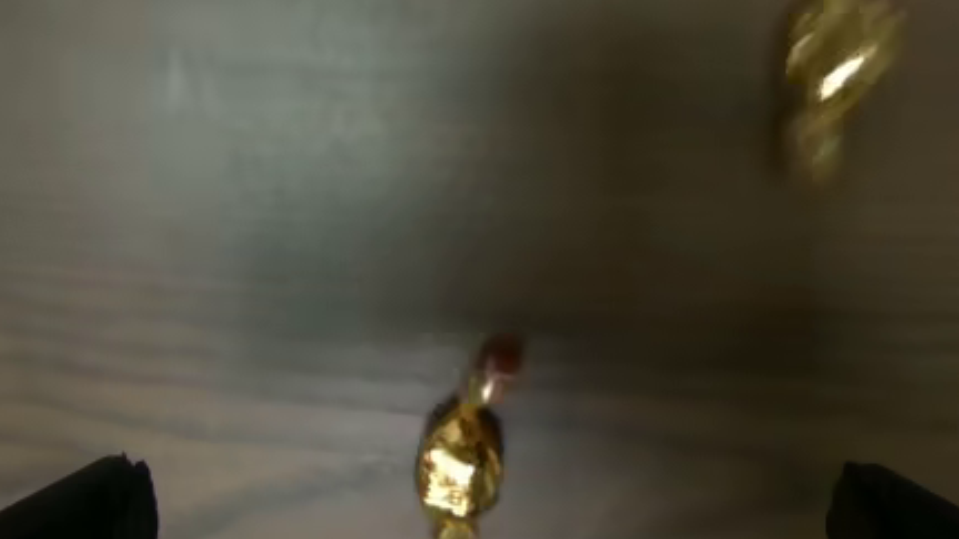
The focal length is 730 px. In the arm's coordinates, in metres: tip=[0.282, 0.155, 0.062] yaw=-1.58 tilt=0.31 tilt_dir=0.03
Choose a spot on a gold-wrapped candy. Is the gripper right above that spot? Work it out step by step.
Gold-wrapped candy: at (456, 462)
Going straight down, the gripper lands at: (509, 313)
Error right in the image ≈ -0.012 m
Error up in the image ≈ -0.034 m
Image right, in the arm's axes = (cos(yaw), sin(yaw)) = (cos(-1.58), sin(-1.58)) = (-0.009, -1.000)
Image up, in the arm's axes = (-sin(yaw), cos(yaw)) = (1.000, -0.009)
Move = error right × image right + error up × image up = -0.012 × (-0.009, -1.000) + (-0.034) × (1.000, -0.009) = (-0.034, 0.012) m
Target = tip + move = (0.282, 0.155) + (-0.034, 0.012) = (0.248, 0.167) m
Distance to move = √((-0.034)² + 0.012²) = 0.036 m
Lined up (within 0.02 m)? 0.036 ≥ 0.02, so no
